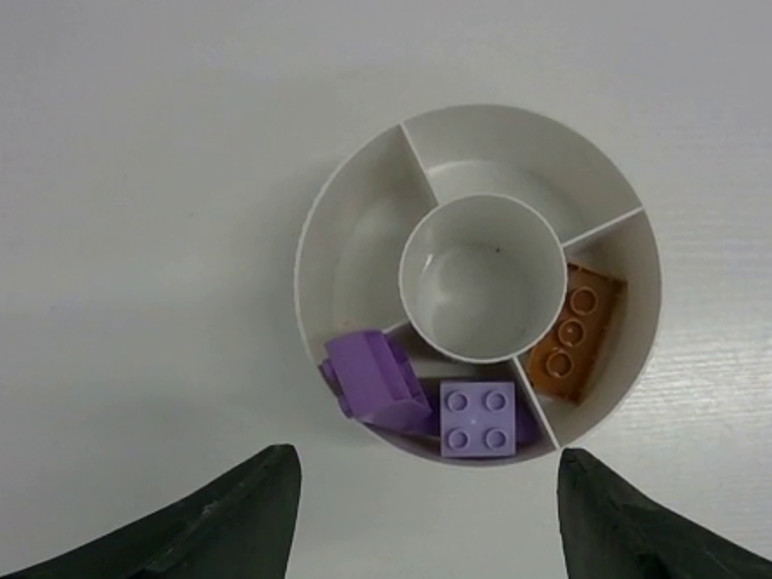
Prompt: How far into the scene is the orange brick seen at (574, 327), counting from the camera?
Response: around 32.1cm

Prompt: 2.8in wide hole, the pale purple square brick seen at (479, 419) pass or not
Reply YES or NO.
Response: YES

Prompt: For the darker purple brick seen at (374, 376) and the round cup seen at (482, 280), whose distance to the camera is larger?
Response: the round cup

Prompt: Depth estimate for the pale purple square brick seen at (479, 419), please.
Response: around 28.1cm

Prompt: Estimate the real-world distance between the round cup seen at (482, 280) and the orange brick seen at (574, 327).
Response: around 5.2cm

